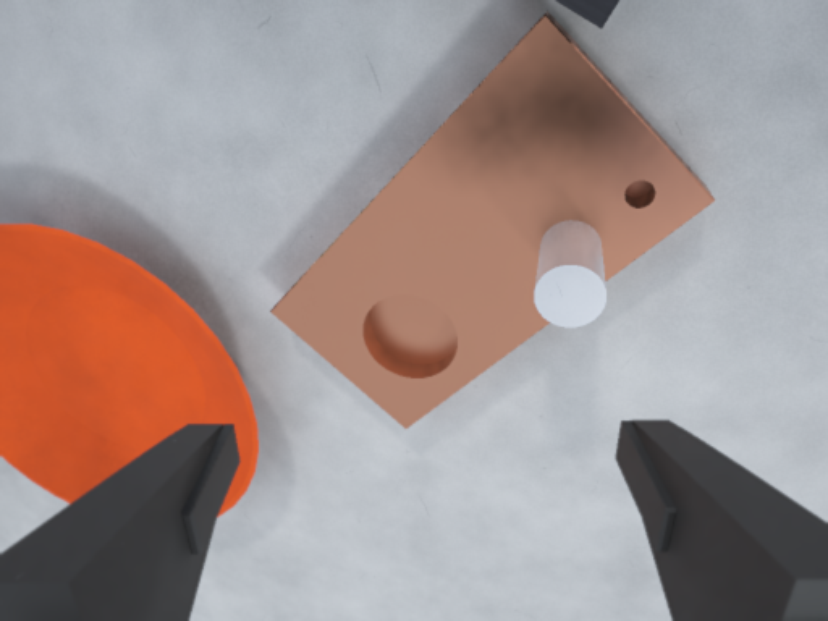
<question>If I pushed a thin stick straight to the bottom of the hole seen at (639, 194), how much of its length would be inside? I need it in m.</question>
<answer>Approximately 0.01 metres</answer>
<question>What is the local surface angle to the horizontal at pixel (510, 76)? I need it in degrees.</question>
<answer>Approximately 0 degrees</answer>
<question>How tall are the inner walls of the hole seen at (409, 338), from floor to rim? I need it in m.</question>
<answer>Approximately 0.01 metres</answer>
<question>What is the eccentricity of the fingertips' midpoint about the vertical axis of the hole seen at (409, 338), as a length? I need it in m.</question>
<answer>Approximately 0.06 metres</answer>
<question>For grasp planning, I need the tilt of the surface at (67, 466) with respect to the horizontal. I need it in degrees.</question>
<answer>Approximately 33 degrees</answer>
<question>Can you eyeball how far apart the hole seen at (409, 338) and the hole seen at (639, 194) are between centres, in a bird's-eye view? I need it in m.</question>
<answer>Approximately 0.10 metres</answer>
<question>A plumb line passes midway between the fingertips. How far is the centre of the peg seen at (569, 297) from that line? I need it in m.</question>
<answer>Approximately 0.03 metres</answer>
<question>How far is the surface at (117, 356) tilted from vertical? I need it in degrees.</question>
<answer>Approximately 90 degrees</answer>
